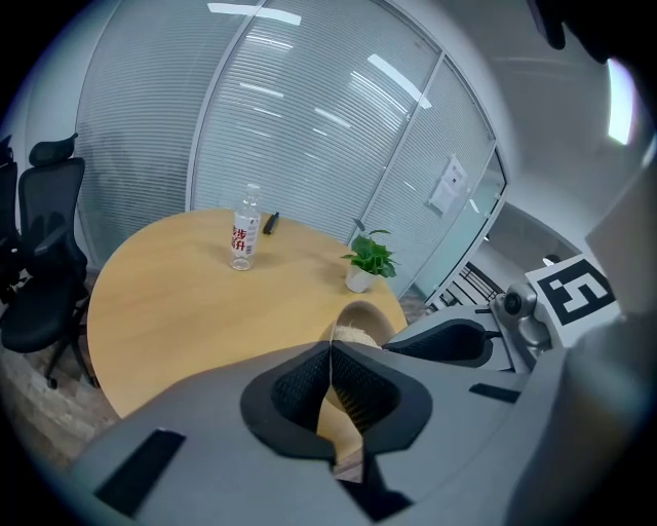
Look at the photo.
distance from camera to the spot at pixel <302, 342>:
30.7cm
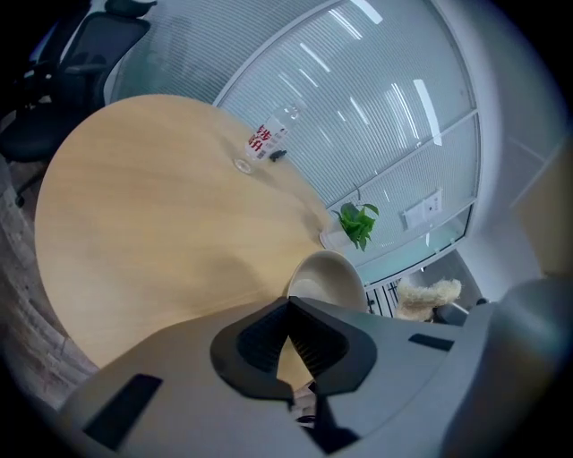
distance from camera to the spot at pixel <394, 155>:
73.7cm
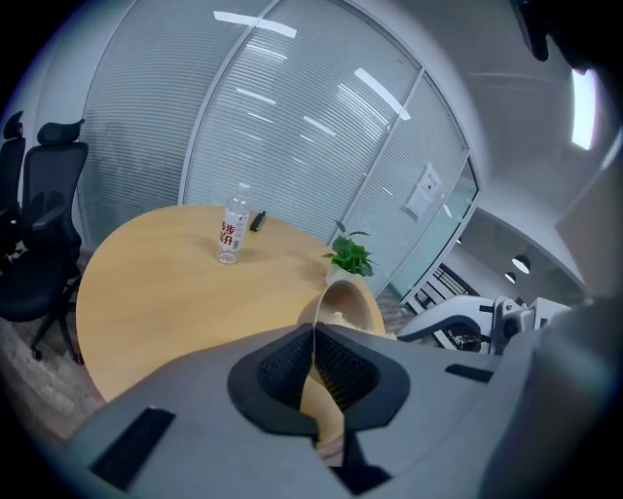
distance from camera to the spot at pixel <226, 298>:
31.0cm
